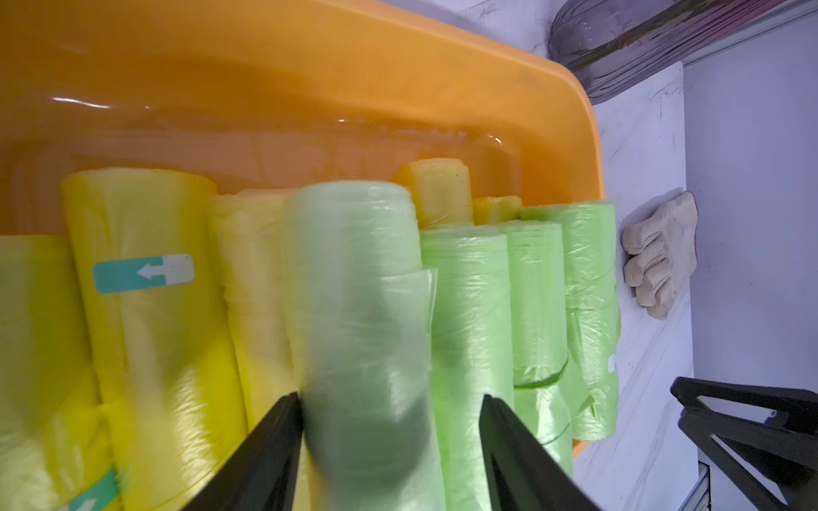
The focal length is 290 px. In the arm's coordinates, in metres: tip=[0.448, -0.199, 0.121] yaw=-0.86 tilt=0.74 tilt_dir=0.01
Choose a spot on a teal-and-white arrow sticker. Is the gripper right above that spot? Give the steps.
Teal-and-white arrow sticker: pixel (143, 273)
Spot straight below the gripper: (405, 413)
Error right in the picture: about -0.078 m
Error up in the picture: about 0.043 m
Picture right, in the arm's axes = (cos(yaw), sin(yaw)) = (cos(-0.86), sin(-0.86)) = (0.652, -0.758)
Picture up, in the arm's axes = (-sin(yaw), cos(yaw)) = (0.758, 0.652)
Move = error right * picture right + error up * picture up = -0.078 * (0.652, -0.758) + 0.043 * (0.758, 0.652) = (-0.018, 0.087) m
New position = tip + move = (0.448, -0.199) + (-0.018, 0.087) = (0.430, -0.112) m
Distance to move = sqrt((-0.018)^2 + 0.087^2) = 0.089 m
Lined up (within 0.02 m)? 0.089 >= 0.02, so no
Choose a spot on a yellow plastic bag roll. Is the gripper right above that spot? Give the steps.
Yellow plastic bag roll: pixel (168, 363)
Spot straight below the gripper: (405, 413)
Error right in the picture: about -0.070 m
Error up in the picture: about 0.014 m
Picture right, in the arm's axes = (cos(yaw), sin(yaw)) = (cos(-0.86), sin(-0.86)) = (0.652, -0.758)
Picture up, in the arm's axes = (-sin(yaw), cos(yaw)) = (0.758, 0.652)
Move = error right * picture right + error up * picture up = -0.070 * (0.652, -0.758) + 0.014 * (0.758, 0.652) = (-0.035, 0.062) m
New position = tip + move = (0.448, -0.199) + (-0.035, 0.062) = (0.413, -0.137) m
Distance to move = sqrt((-0.035)^2 + 0.062^2) = 0.071 m
Lined up (within 0.02 m)? 0.071 >= 0.02, so no
